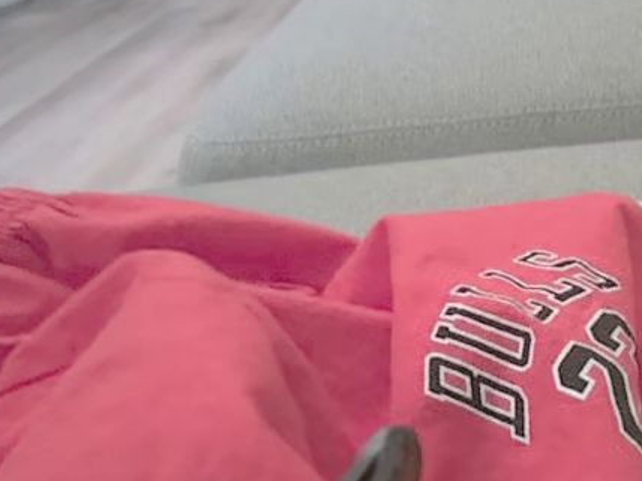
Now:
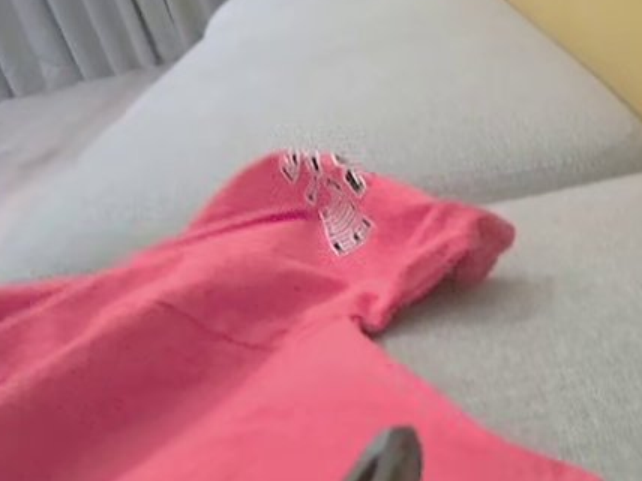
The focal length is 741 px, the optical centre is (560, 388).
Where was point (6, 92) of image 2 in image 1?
out of view
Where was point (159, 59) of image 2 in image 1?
out of view
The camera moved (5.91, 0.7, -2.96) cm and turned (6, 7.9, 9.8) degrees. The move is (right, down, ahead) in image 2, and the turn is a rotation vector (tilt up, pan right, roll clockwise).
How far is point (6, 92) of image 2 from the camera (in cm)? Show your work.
Match in image 1: out of view, so can't triangulate
Depth by eye ~ 304.2 cm
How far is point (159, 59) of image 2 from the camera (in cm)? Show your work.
Match in image 1: out of view, so can't triangulate
Depth by eye ~ 311.8 cm
